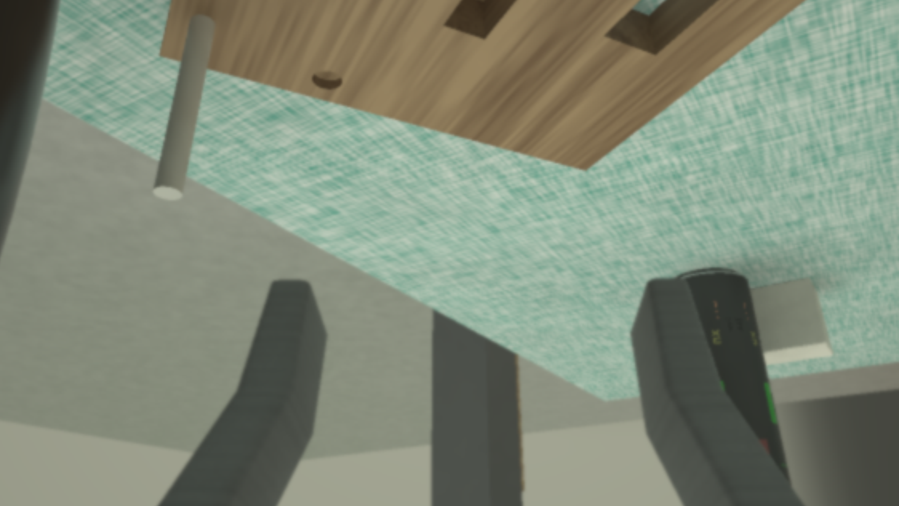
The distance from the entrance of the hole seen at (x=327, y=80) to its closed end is 0.4 cm.
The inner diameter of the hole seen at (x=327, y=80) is 1.0 cm.
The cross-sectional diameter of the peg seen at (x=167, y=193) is 0.7 cm.
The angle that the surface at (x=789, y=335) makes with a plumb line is 0°.
